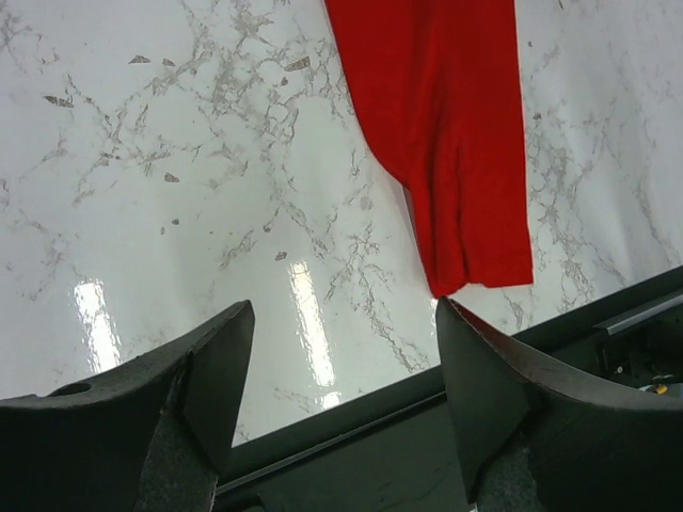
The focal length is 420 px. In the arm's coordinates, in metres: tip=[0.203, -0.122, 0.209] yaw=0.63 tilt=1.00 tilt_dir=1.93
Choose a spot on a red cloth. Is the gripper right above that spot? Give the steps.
Red cloth: at (430, 64)
Spot straight below the gripper: (248, 297)
Gap right in the image ≈ 0.174 m
Gap up in the image ≈ 0.227 m
Image right, in the arm's axes = (cos(yaw), sin(yaw)) = (cos(0.63), sin(0.63)) = (0.808, 0.589)
Image up, in the arm's axes = (-sin(yaw), cos(yaw)) = (-0.589, 0.808)
Move = gap right × image right + gap up × image up = 0.174 × (0.808, 0.589) + 0.227 × (-0.589, 0.808) = (0.007, 0.286) m
Goal = tip + move = (0.203, -0.122) + (0.007, 0.286) = (0.210, 0.164) m
Distance to move = √(0.007² + 0.286²) = 0.286 m
Lined up (within 0.02 m)? 0.286 ≥ 0.02, so no
